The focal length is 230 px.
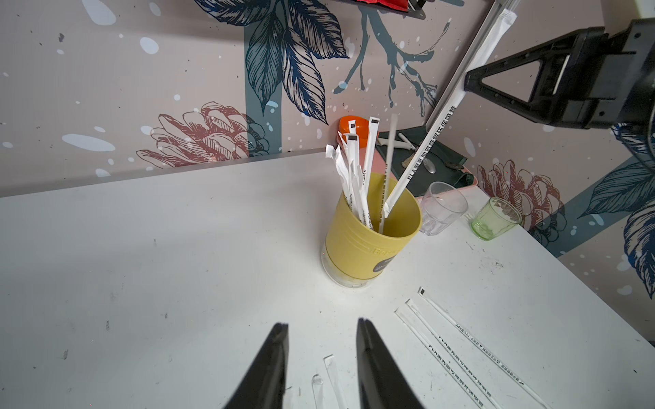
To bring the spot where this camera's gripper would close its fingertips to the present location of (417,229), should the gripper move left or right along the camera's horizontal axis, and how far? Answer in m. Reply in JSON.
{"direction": "right", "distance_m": 0.121}

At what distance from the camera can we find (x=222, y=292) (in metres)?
0.344

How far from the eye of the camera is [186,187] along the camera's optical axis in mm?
452

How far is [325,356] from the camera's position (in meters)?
0.322

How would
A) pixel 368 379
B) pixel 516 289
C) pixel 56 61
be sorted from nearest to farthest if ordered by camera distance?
1. pixel 368 379
2. pixel 56 61
3. pixel 516 289

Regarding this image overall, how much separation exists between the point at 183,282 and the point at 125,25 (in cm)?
37.0

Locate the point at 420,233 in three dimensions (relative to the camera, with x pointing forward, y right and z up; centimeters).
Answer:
(51.6, 21.7, -7.0)

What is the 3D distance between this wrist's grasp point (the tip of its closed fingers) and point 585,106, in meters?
0.244

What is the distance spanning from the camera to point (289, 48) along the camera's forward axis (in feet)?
1.569

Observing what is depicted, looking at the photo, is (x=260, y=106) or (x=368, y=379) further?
(x=260, y=106)

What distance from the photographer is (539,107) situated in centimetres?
19.7

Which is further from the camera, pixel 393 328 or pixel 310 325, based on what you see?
pixel 393 328

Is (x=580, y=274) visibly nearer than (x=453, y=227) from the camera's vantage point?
No

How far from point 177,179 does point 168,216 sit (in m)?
0.089

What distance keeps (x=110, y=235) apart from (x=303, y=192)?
33.6 cm

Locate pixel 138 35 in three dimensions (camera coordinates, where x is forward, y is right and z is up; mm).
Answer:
(355, -287, 239)

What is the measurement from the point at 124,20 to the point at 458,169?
81.0 cm

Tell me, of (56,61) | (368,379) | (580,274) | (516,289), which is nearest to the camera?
(368,379)

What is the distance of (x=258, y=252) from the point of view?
15.67 inches

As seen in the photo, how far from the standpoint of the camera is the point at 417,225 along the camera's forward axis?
30.7 centimetres

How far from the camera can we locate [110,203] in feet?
1.290

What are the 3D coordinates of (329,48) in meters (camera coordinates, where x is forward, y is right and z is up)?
(0.519, 0.014, 0.320)

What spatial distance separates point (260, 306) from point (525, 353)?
0.452m

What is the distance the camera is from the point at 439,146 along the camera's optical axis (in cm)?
77.0

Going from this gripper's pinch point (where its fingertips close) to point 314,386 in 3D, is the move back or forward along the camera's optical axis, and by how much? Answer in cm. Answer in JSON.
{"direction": "forward", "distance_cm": 20.0}

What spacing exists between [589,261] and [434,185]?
0.466m

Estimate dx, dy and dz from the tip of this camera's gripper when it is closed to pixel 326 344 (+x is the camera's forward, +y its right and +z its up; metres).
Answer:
(0.236, 0.005, -0.144)
